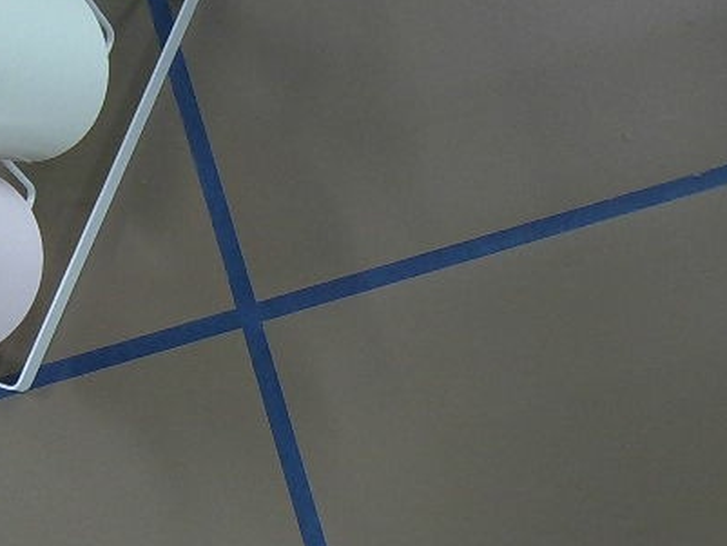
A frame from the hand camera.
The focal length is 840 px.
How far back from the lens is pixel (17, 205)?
31.5 cm.

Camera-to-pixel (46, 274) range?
40.6 cm.

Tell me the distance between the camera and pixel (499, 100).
43.2 cm.

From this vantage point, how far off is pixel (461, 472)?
39.5 cm.

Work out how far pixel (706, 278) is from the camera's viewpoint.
41.7 cm.

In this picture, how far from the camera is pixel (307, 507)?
39.0 cm.

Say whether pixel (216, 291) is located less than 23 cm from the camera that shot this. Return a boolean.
False

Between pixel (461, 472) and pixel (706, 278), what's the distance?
15.4 cm.

